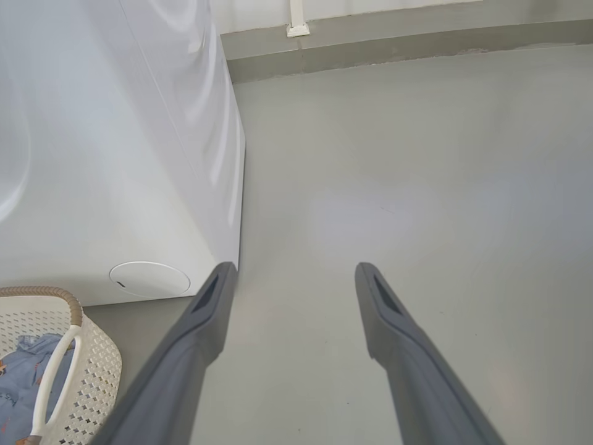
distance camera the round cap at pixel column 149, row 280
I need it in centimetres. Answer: 43.5 cm.
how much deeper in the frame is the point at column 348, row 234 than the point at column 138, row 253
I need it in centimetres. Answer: 16.3 cm.
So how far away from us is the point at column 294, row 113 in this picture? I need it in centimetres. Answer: 81.5 cm.
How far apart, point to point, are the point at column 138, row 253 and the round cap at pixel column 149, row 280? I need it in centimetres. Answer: 7.1 cm.
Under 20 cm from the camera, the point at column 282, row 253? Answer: No.
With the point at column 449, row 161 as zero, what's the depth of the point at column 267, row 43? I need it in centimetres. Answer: 29.5 cm.
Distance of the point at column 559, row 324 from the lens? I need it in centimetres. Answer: 40.7 cm.
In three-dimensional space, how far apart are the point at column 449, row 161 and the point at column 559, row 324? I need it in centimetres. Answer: 35.1 cm.
